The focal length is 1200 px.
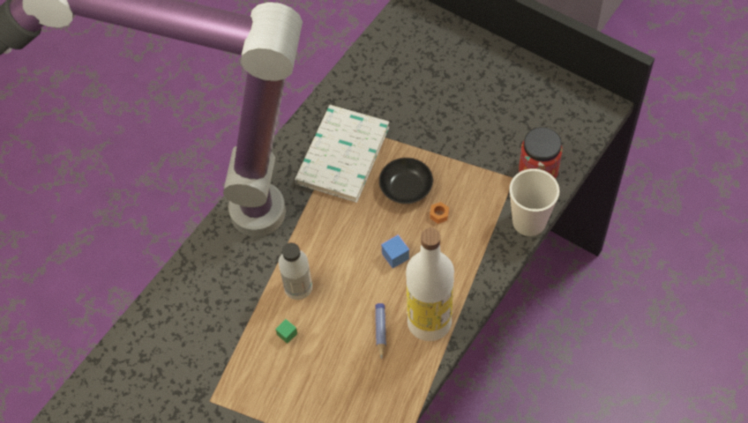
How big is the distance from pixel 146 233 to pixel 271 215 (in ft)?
2.698

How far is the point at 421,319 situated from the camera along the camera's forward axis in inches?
77.89

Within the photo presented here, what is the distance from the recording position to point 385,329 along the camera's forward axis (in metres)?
2.047

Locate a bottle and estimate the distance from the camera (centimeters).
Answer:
(295,271), 200.9 centimeters

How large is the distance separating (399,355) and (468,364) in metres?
0.676

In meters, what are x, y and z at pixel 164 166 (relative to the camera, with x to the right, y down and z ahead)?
(-0.520, -0.111, 2.975)

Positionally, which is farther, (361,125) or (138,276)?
(138,276)

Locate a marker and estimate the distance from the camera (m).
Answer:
(380, 328), 2.043 m

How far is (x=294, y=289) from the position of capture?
2059 millimetres

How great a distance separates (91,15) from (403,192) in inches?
26.40

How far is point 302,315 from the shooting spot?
208.0 centimetres

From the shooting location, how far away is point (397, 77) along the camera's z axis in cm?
233.1

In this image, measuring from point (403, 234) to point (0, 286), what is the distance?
115.6 centimetres

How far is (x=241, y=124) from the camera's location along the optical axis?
1911 millimetres

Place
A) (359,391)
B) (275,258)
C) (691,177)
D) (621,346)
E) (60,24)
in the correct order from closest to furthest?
(60,24) → (359,391) → (275,258) → (621,346) → (691,177)

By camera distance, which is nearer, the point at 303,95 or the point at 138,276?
the point at 138,276

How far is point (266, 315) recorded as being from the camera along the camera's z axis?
2082 mm

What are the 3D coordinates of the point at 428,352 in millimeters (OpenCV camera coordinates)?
(92, 239, 2037)

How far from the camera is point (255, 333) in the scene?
2065mm
